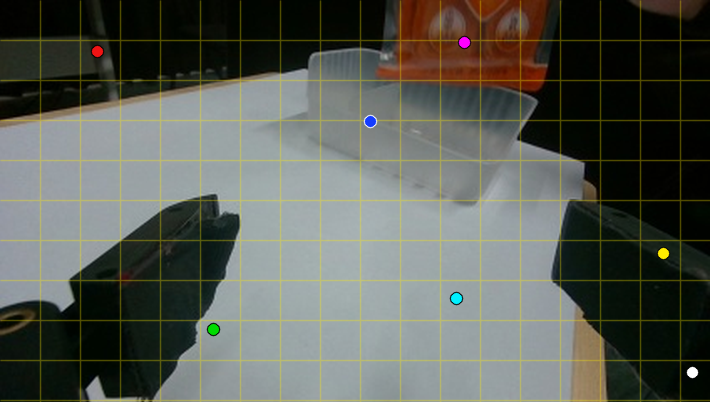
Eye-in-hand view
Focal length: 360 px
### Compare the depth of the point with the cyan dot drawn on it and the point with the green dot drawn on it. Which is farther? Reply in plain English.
The point with the cyan dot drawn on it, it's more distant.

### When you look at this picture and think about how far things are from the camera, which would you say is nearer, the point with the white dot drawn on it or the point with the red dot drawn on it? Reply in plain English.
That would be the point with the white dot drawn on it.

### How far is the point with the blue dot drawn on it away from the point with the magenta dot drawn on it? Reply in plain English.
It's about 12.2 centimetres.

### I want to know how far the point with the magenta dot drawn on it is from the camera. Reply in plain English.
Roughly 36.1 centimetres from the viewpoint.

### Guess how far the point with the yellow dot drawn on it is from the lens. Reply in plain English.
I'd estimate 6.6 centimetres.

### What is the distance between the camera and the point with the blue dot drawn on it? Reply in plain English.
Roughly 36.8 centimetres.

